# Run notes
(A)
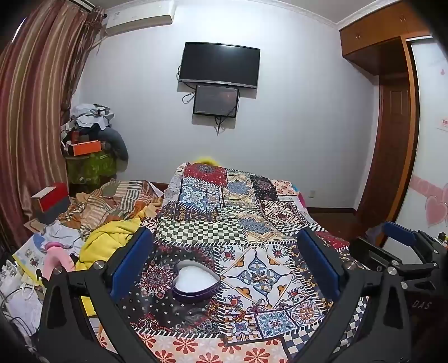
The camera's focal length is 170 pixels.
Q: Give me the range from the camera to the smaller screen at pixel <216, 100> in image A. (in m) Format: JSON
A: {"answer_m": 1.45}
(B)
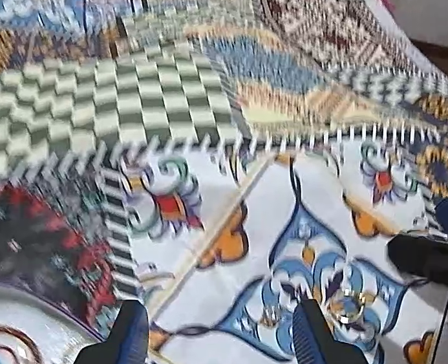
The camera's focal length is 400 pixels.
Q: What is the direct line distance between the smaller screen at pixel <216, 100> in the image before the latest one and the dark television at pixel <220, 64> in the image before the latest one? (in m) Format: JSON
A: {"answer_m": 0.37}
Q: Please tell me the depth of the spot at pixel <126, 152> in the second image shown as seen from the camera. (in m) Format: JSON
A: {"answer_m": 0.22}
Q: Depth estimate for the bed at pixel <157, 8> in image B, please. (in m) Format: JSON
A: {"answer_m": 0.50}
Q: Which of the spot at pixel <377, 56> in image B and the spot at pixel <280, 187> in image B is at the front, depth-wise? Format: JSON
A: {"answer": "spot at pixel <280, 187> in image B"}
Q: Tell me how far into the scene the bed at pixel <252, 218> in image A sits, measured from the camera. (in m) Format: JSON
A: {"answer_m": 0.64}
